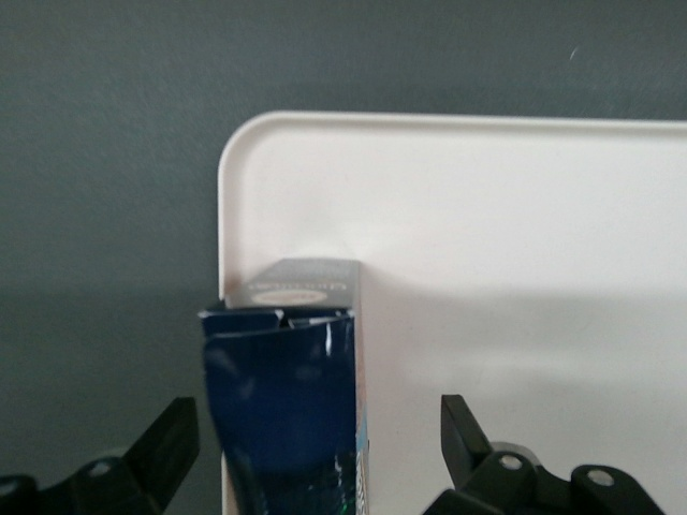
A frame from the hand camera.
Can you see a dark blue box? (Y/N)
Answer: Y.
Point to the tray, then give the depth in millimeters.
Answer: [515, 237], 199 mm
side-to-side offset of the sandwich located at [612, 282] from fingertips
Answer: I can't spot any sandwich.
